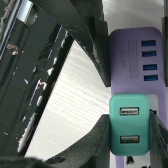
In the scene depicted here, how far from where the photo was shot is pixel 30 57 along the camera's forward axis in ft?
0.82

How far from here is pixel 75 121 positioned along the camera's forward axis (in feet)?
0.78

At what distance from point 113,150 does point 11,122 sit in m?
0.15

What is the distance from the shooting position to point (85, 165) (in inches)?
2.64

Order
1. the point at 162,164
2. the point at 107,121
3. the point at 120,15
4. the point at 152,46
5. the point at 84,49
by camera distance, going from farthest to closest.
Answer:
the point at 120,15, the point at 152,46, the point at 84,49, the point at 107,121, the point at 162,164

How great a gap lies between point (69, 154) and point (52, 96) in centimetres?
16.5

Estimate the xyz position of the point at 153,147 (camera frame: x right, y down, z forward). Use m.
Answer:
(0.035, 0.033, 0.106)

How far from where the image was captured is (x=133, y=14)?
22.2cm

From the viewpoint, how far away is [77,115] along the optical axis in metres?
0.24

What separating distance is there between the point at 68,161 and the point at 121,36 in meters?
0.14

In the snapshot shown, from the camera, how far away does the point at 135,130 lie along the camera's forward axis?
0.432ft

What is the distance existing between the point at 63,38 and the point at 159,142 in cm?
17.7

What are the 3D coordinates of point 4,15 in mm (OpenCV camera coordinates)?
(-81, -72, 255)

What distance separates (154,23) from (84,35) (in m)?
0.10

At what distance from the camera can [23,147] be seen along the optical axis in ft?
0.83

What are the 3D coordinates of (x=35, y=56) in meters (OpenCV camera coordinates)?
(-0.049, -0.029, 0.250)

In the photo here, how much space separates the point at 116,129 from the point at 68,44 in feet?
0.44

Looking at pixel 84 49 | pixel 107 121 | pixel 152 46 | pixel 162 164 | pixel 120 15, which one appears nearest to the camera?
pixel 162 164

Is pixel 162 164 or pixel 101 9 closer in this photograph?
pixel 162 164

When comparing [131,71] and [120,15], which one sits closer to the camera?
[131,71]

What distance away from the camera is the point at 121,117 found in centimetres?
13.3

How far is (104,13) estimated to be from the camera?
23.1 cm

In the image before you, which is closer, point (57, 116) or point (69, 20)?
point (69, 20)
